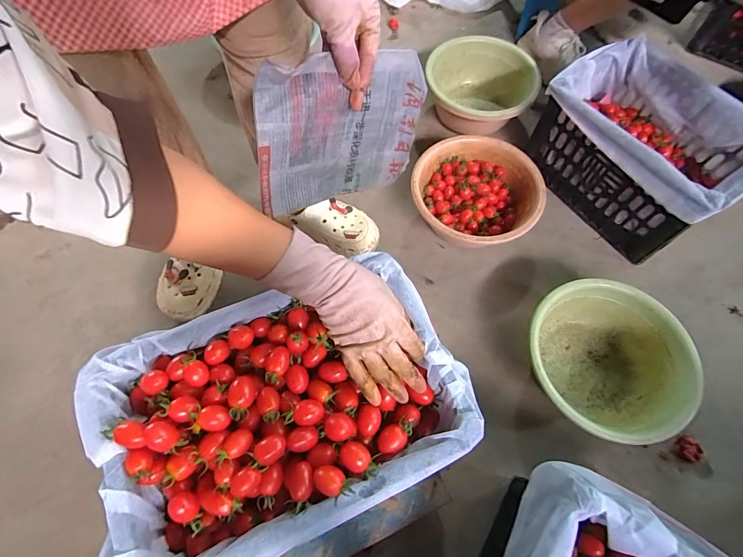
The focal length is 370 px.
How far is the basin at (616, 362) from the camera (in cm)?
64.7
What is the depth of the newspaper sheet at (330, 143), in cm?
46.2
